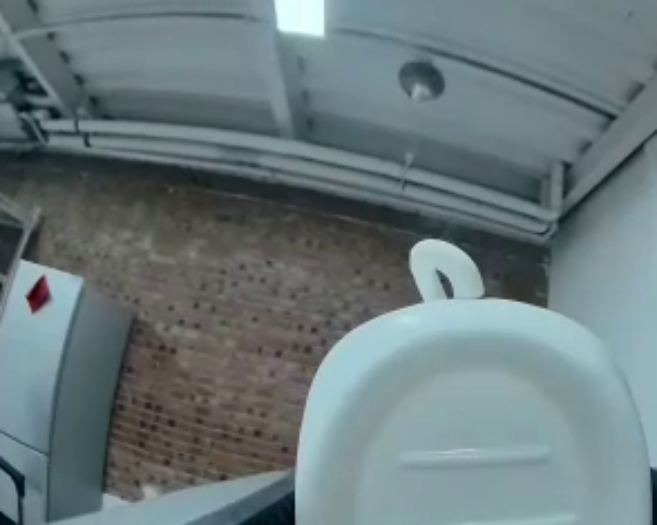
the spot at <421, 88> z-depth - 1.2 meters.
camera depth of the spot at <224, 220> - 2.3 meters.
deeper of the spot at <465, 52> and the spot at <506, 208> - The spot at <506, 208>.
